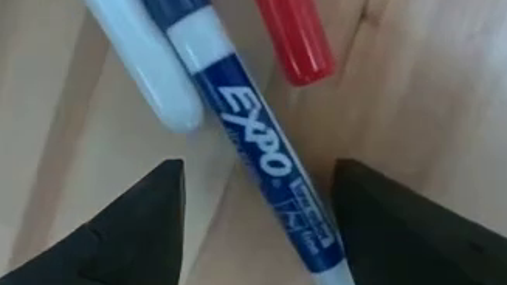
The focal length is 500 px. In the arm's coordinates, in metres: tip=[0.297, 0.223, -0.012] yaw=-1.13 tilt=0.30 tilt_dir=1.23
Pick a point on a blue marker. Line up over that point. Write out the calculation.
Blue marker: pixel (211, 54)
Spot straight below the gripper: (260, 174)
Error right in the image ≈ -0.009 m
Error up in the image ≈ 0.026 m
Image right, in the arm's axes = (cos(yaw), sin(yaw)) = (cos(-1.13), sin(-1.13)) = (0.427, -0.904)
Image up, in the arm's axes = (-sin(yaw), cos(yaw)) = (0.904, 0.427)
Move = error right · image right + error up · image up = -0.009 · (0.427, -0.904) + 0.026 · (0.904, 0.427) = (0.020, 0.019) m
Goal = tip + move = (0.297, 0.223) + (0.020, 0.019) = (0.317, 0.242) m
Distance to move = √(0.020² + 0.019²) = 0.028 m
Lined up to begin with (within 0.02 m)? 0.028 ≥ 0.02, so no
